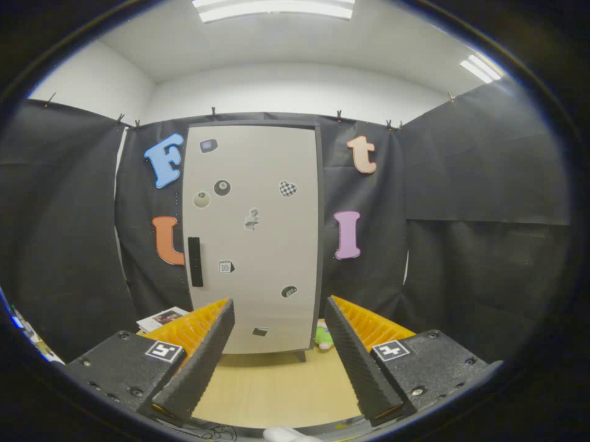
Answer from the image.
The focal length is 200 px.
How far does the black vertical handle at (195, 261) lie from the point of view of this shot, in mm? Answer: ~468 millimeters
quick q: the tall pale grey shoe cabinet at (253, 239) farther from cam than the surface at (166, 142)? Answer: no
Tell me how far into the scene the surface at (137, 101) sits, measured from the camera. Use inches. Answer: ~44.5 inches
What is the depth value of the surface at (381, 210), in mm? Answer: ~1135 millimeters
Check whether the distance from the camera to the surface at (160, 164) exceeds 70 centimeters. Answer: yes
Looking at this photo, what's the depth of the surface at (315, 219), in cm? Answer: ~53.8 centimeters
